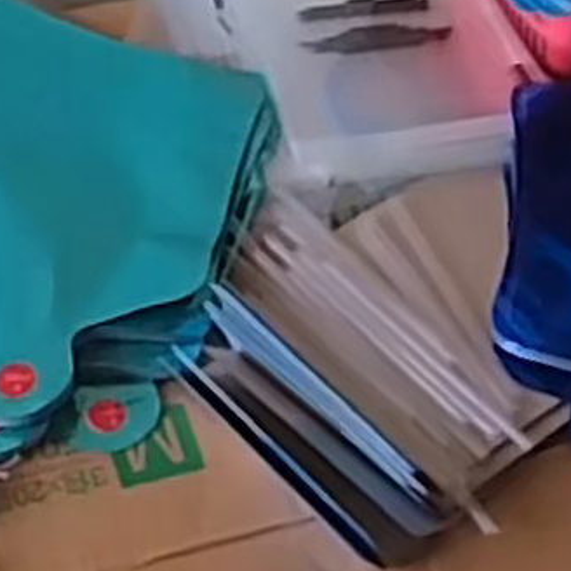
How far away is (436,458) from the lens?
0.488 metres

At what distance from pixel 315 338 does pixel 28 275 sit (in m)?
0.123

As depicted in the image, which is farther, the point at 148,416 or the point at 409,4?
the point at 409,4

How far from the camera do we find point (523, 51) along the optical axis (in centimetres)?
66.6

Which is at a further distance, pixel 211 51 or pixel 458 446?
pixel 211 51

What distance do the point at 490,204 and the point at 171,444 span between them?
0.190 metres

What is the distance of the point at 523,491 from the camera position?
50.6 centimetres

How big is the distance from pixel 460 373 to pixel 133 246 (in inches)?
5.77

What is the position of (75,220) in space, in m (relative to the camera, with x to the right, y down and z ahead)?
(-0.091, -0.028, 0.565)

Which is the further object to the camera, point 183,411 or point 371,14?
point 371,14

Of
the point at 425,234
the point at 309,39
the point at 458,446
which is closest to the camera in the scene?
the point at 458,446

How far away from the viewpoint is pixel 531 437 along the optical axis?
507 mm

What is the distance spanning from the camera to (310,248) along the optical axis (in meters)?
0.563

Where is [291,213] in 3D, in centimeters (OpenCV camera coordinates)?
(0.2, -3.2, 58.1)

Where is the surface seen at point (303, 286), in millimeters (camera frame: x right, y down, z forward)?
(7, 0, 547)

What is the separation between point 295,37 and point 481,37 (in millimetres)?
123

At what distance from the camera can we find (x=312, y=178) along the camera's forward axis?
0.599 metres

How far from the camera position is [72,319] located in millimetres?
524

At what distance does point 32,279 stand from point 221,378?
97 millimetres

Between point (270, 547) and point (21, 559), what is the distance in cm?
9.1

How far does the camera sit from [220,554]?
0.476 m

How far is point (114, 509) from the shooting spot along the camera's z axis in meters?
0.486

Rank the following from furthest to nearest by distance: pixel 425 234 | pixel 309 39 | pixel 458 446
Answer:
pixel 309 39 > pixel 425 234 > pixel 458 446
